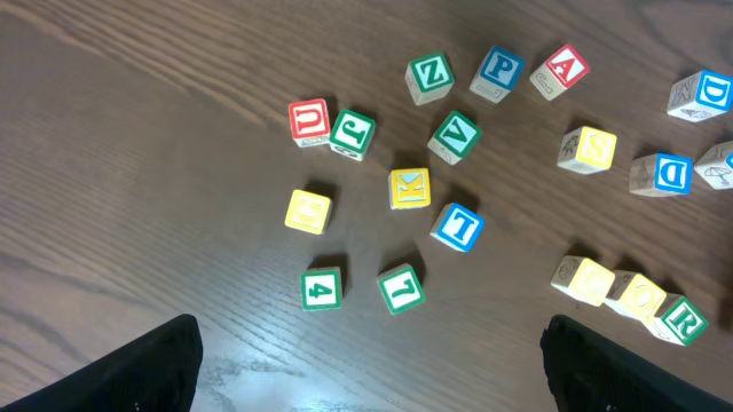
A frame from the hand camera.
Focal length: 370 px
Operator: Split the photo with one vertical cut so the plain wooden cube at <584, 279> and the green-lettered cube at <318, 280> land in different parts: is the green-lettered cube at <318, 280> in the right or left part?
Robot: left
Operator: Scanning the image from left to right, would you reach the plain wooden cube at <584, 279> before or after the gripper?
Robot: after
